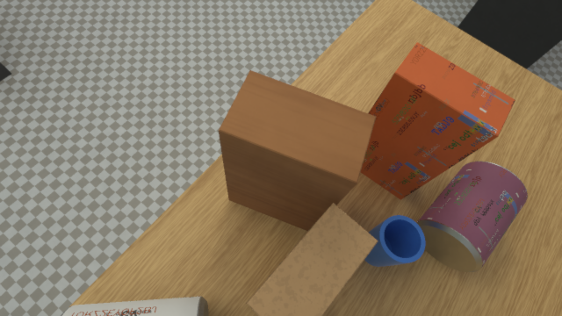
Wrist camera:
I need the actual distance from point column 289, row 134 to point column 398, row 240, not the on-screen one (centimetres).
20.8 centimetres

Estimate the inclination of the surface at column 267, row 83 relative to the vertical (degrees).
90°

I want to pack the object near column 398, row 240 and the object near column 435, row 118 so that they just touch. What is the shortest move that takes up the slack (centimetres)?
4.9 centimetres

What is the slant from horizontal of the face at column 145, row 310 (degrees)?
49°

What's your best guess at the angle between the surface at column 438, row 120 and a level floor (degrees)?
90°

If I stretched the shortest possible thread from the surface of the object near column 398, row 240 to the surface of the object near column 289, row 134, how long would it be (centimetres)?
5.5 centimetres

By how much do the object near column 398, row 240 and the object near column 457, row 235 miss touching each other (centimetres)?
2.0 centimetres

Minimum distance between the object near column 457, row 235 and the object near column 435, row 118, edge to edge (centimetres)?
2.4 centimetres

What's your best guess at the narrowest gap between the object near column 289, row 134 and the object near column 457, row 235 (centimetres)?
10.5 centimetres

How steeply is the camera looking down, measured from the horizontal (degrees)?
65°

